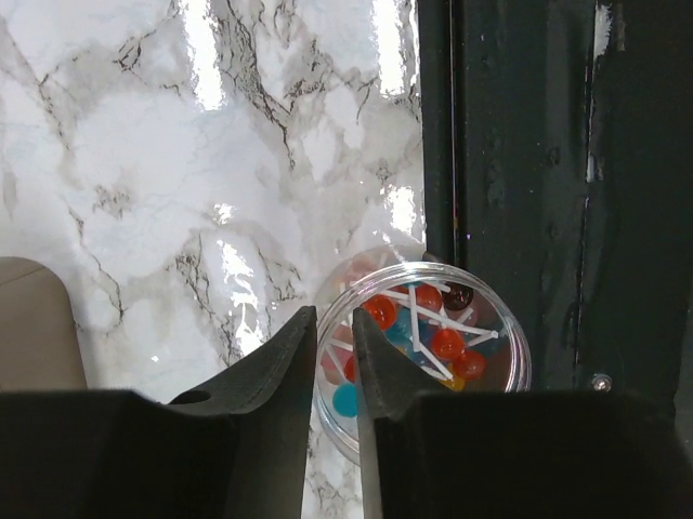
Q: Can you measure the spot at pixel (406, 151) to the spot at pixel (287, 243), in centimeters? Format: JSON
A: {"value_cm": 7.0}
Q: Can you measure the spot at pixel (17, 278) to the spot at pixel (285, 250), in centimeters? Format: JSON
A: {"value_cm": 10.9}
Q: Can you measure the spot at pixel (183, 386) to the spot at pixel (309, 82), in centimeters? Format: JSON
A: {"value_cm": 15.6}
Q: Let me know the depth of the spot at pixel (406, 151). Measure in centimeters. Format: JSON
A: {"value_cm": 19.5}
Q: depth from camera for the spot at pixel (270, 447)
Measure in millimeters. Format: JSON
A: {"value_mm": 68}
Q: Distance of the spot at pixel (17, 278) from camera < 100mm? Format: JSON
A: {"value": false}
